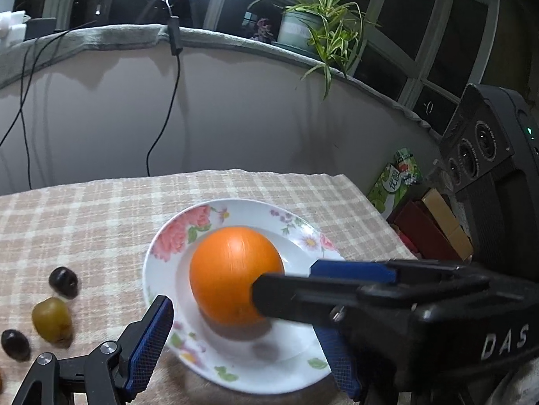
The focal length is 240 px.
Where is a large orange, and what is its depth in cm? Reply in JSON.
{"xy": [235, 274], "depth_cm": 13.3}
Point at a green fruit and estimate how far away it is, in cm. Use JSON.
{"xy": [52, 319], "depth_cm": 11.8}
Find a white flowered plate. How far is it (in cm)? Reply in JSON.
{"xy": [286, 379], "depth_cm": 13.3}
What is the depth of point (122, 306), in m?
0.167
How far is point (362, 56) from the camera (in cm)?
103.5
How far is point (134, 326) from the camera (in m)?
0.087
